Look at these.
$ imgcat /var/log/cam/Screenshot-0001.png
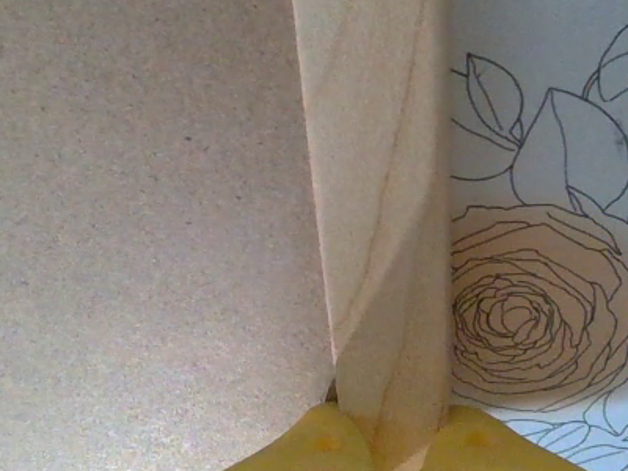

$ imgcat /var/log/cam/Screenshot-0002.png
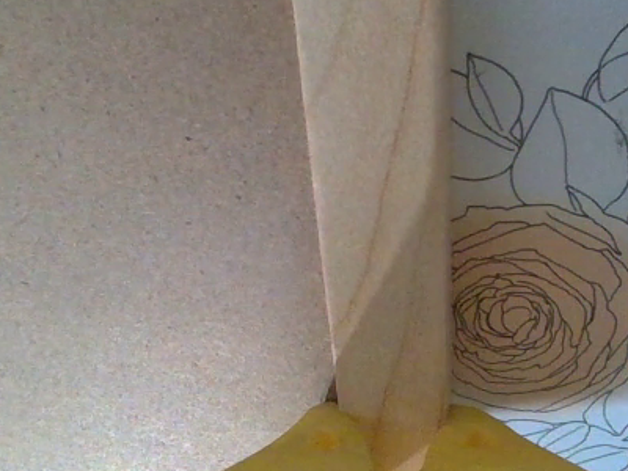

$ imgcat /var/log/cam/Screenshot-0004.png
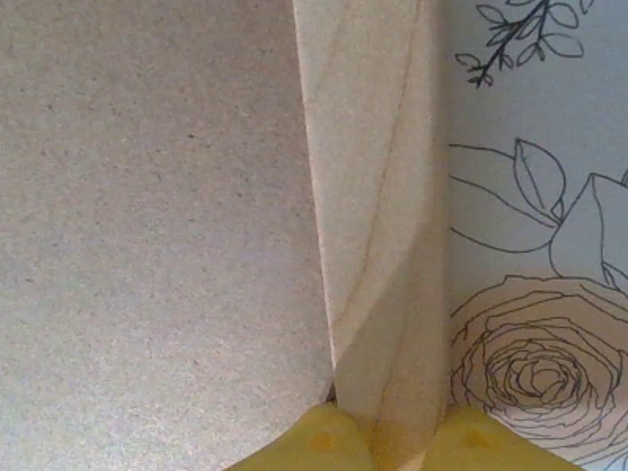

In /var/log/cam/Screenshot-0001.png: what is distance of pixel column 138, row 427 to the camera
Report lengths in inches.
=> 4.8
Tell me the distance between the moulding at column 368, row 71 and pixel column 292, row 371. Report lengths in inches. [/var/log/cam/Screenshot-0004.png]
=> 2.1
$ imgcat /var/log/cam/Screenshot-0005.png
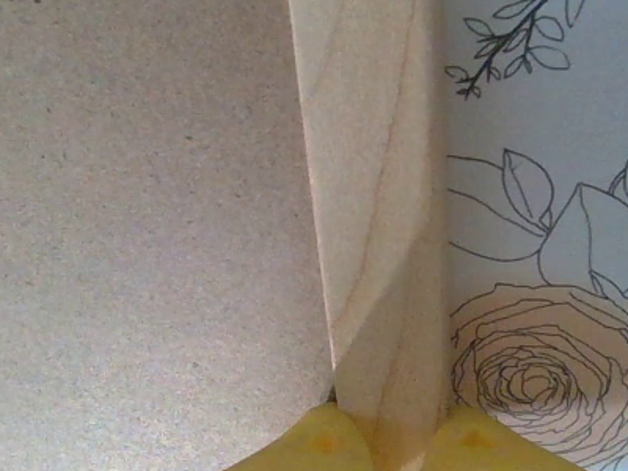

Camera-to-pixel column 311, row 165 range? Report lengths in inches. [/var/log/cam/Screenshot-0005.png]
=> 3.3
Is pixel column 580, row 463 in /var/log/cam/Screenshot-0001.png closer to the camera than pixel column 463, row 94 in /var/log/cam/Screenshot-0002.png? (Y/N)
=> N
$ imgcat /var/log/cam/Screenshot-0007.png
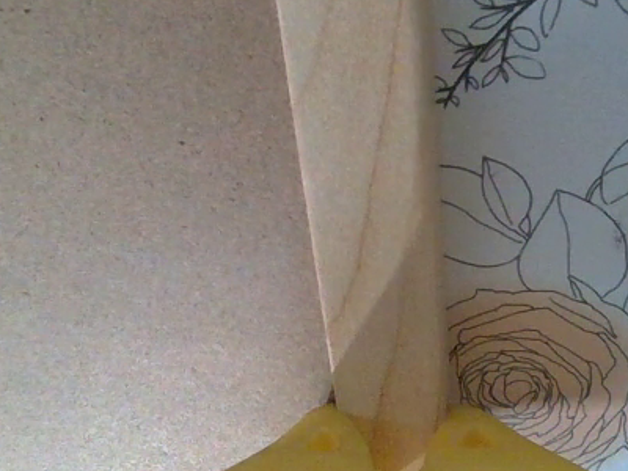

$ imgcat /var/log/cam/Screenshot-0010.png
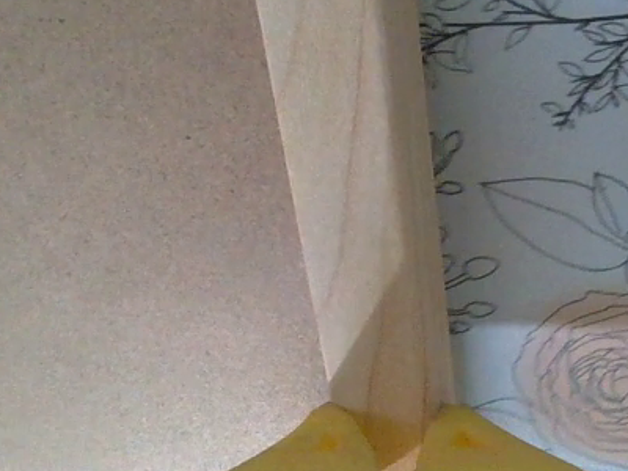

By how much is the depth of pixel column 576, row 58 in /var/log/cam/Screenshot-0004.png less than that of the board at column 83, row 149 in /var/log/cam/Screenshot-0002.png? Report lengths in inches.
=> 0.9
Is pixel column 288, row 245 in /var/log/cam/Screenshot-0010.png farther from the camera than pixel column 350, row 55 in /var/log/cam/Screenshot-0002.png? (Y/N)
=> Y
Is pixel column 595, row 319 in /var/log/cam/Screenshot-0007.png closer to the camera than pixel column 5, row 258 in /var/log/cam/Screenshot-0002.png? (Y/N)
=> Y
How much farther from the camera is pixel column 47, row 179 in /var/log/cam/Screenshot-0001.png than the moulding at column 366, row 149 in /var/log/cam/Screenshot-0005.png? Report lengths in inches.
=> 0.8
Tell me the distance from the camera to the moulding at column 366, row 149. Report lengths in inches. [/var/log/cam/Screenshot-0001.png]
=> 3.0
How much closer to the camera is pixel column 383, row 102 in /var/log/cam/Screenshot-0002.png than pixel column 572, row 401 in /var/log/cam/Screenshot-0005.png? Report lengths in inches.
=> 0.9
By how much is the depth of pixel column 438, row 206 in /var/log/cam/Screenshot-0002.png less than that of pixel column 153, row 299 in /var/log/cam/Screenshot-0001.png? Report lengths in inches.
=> 1.2
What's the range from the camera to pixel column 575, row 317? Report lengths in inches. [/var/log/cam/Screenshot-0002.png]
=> 3.5
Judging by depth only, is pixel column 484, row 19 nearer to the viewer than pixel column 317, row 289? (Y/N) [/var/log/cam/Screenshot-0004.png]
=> Y
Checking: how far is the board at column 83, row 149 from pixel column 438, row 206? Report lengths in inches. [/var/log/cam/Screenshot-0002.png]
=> 2.1
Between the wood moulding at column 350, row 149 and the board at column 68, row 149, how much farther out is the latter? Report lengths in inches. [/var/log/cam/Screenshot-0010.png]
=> 1.5
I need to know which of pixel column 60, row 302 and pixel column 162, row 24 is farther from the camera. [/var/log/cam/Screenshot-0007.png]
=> pixel column 60, row 302
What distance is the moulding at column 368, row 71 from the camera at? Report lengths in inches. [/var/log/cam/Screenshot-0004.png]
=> 2.9
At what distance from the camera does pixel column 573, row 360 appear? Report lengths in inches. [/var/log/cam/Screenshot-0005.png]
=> 3.6
